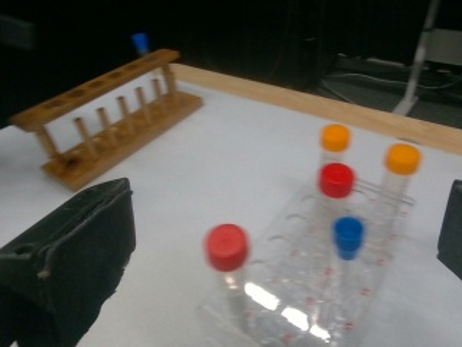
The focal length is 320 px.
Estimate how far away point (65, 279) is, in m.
0.061
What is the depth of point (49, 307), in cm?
5.7
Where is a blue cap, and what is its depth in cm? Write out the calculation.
Location: (348, 227)
Edge pixels: (348, 217), (348, 259)
Size in the image = 259 − 217 = 42 px
Real size ≈ 2.2 cm
Distance from the camera = focal length × real size / size in the image = 320 × 2.2 / 42 = 16.8 cm
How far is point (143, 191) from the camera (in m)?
0.367
